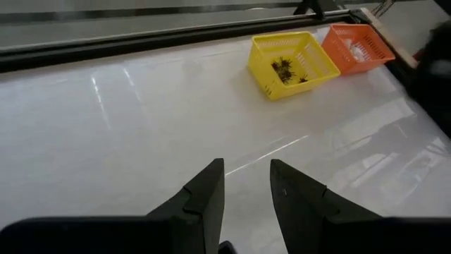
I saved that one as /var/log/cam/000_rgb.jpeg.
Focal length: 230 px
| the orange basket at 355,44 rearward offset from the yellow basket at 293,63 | 11.4 centimetres |
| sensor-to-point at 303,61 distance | 47.9 centimetres |
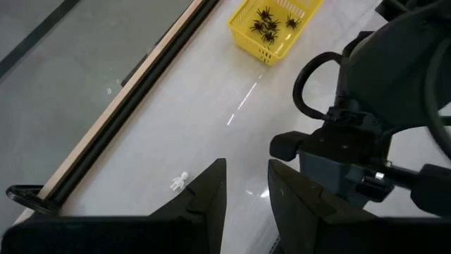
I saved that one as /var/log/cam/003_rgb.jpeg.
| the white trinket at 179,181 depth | 37.2 centimetres |
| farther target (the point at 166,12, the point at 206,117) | the point at 166,12 |
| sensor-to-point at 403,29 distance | 13.6 centimetres |
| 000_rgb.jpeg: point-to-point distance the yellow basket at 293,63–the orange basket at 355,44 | 24.2 centimetres |
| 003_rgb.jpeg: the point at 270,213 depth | 37.6 centimetres |
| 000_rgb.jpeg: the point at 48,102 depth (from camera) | 28.6 centimetres |
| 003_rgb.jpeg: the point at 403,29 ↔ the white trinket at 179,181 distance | 33.2 centimetres |
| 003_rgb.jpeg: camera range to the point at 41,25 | 134.9 centimetres |
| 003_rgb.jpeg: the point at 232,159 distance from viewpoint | 39.2 centimetres |
